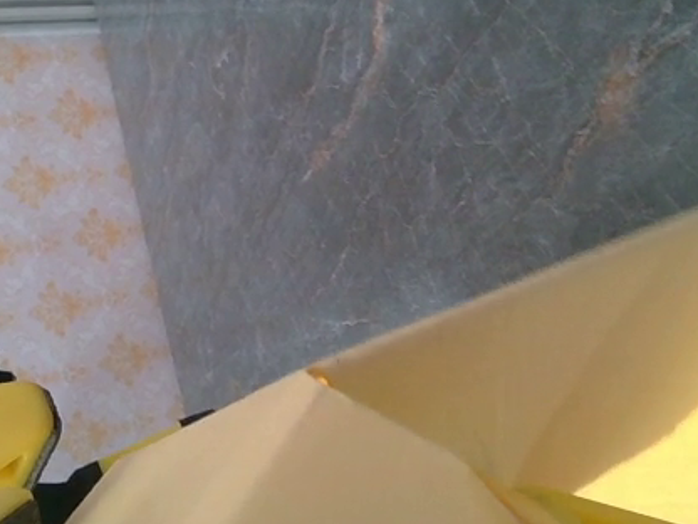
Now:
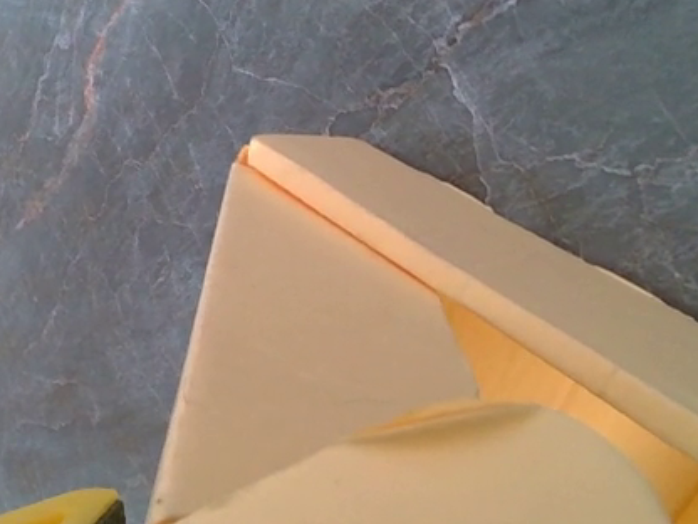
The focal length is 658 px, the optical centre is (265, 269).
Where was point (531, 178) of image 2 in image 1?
out of view
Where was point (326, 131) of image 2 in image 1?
[667, 5]
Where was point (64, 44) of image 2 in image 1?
out of view
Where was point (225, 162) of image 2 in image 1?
[537, 66]
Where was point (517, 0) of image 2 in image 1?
out of view
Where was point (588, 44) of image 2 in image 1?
out of view
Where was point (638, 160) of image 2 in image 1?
out of view
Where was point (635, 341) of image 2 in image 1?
out of view
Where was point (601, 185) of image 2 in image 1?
out of view
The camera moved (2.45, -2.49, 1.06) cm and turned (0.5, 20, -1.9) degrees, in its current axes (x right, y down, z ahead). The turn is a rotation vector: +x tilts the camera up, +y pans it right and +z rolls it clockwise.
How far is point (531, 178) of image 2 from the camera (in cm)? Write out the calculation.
In image 1: out of view, so can't triangulate
Depth ≈ 14.0 cm
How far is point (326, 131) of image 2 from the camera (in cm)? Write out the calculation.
In image 1: (667, 5)
Lens distortion: small
Corrected for the turn = (667, 5) rotated by (-0.5, -20, 1.9) degrees = (404, 54)
Parallax in x = 404 - 326 = 78 px
Pixels from centre = 404 - 265 = 139 px
Depth = (focal length * move right - pixels from centre * move ahead) / parallax = (658 * 2.45 - 139 * 1.06) / 78 = (1612.1 - 147.34) / 78 = 1464.76 / 78 = 18.8 cm
